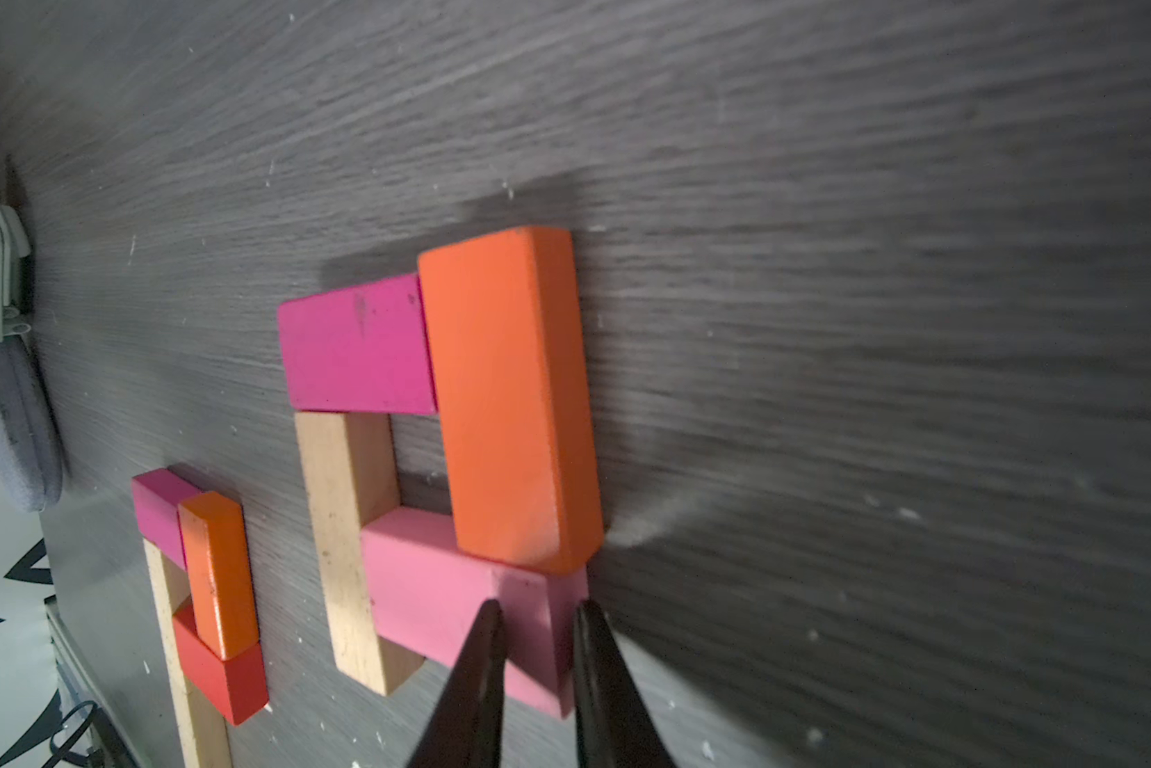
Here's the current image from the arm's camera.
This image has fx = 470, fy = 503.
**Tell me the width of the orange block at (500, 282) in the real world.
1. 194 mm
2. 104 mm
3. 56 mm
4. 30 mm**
4

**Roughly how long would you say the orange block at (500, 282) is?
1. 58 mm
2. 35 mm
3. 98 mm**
1

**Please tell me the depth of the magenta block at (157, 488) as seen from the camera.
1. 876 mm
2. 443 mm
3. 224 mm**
3

